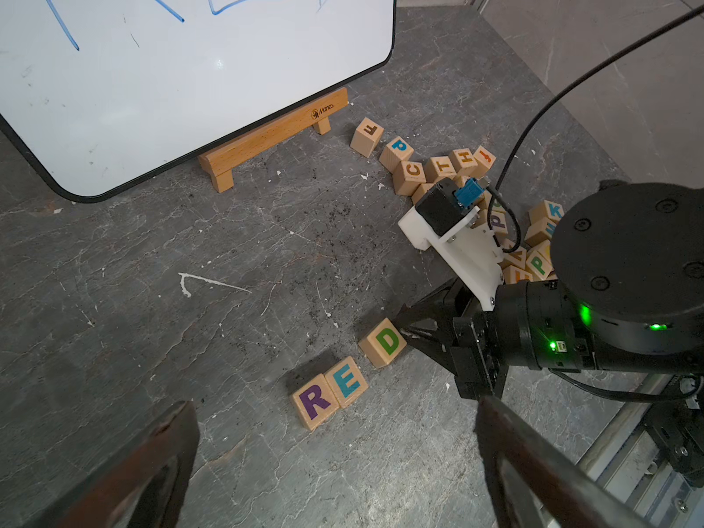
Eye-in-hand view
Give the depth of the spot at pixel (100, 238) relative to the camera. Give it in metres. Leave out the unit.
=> 0.265
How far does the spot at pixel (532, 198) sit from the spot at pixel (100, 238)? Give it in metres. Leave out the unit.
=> 0.564
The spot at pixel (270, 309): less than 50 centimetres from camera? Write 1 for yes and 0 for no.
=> 1
